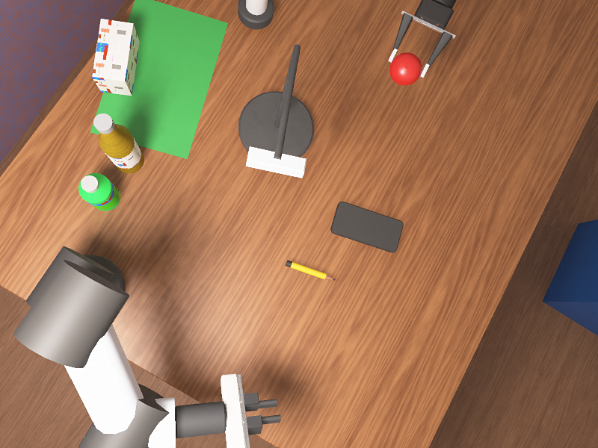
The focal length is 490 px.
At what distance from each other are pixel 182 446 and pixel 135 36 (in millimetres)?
1210

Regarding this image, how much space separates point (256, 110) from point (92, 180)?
379mm

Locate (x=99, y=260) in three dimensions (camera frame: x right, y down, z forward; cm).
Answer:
(-39.6, 7.3, 97.6)

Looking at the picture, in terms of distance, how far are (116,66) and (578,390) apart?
5.979ft

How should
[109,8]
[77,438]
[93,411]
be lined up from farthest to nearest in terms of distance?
[109,8]
[77,438]
[93,411]

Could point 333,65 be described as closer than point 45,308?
No

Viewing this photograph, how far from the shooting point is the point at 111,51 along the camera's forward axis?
998 mm

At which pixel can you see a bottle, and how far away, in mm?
(119, 144), 888 mm

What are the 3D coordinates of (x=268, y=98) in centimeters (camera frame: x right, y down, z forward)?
(-6.7, -27.8, 109.3)

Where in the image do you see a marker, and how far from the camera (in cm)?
(308, 270), 105.5 cm

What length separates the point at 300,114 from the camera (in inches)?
43.26

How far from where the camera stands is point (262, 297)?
3.432ft

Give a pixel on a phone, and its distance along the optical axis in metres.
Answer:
[367,227], 1.093 metres

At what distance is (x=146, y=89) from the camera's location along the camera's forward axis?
1073 mm

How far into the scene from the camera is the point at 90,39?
167.4 cm

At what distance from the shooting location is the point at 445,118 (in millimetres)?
1169

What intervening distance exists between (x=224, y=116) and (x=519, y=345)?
1344 millimetres

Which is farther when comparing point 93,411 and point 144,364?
point 144,364

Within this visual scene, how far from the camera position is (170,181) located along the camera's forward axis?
105.4cm

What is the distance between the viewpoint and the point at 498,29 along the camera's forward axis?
1225 mm
